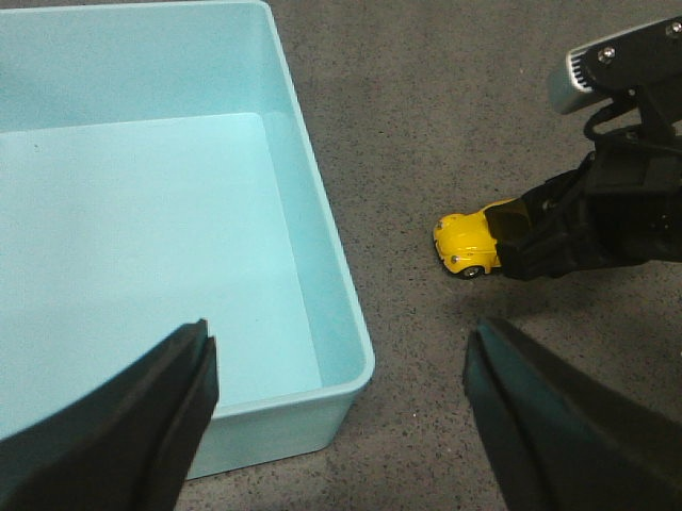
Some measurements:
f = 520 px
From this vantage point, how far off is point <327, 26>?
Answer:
Its depth is about 577 millimeters.
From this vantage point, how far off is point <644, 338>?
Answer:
Its depth is about 354 millimeters.
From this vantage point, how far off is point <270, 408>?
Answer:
Its depth is about 205 millimeters.
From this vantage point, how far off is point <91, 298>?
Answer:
Its depth is about 340 millimeters.
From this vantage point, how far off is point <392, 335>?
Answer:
Its depth is about 341 millimeters.
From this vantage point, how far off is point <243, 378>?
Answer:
Its depth is about 314 millimeters.
